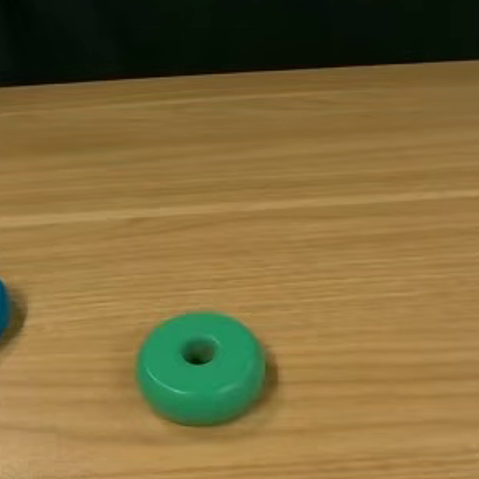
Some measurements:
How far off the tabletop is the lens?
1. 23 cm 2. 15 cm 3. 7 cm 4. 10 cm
1

